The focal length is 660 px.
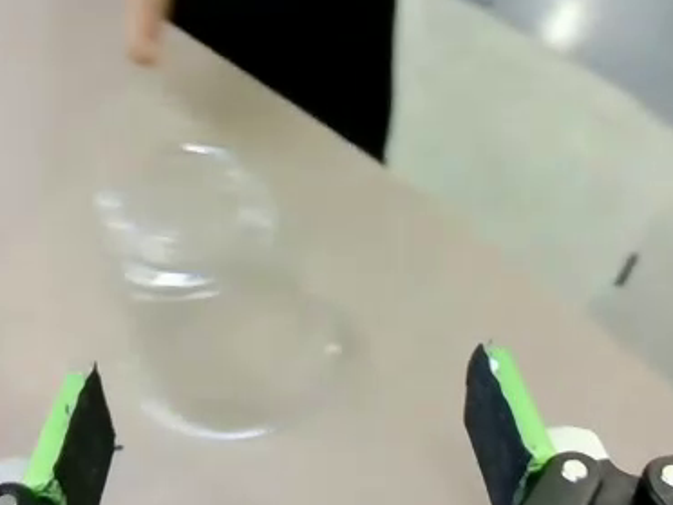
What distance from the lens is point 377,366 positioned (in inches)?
11.25

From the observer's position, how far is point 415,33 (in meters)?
1.72

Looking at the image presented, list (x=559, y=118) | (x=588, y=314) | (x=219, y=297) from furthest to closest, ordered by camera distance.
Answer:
1. (x=559, y=118)
2. (x=588, y=314)
3. (x=219, y=297)

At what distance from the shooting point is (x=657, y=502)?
93mm

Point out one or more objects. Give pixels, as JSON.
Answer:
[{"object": "clear plastic cup", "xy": [205, 294]}]

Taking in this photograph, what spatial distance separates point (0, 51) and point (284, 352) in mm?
308

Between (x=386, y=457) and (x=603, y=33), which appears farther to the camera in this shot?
(x=603, y=33)

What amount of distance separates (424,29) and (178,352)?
5.244 ft

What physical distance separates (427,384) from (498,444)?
0.505 ft

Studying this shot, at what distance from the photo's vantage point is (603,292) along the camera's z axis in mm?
1286

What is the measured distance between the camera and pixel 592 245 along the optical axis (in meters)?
1.34

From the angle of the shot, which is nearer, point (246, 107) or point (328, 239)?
point (328, 239)

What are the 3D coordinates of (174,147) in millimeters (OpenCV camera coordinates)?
(-89, -58, 355)

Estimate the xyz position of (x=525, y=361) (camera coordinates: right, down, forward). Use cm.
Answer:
(8.5, 4.9, 28.5)

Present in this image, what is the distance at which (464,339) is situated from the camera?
0.29 metres

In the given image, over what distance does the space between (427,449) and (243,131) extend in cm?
19.7

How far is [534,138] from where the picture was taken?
1496 millimetres

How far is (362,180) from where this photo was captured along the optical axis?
338 mm
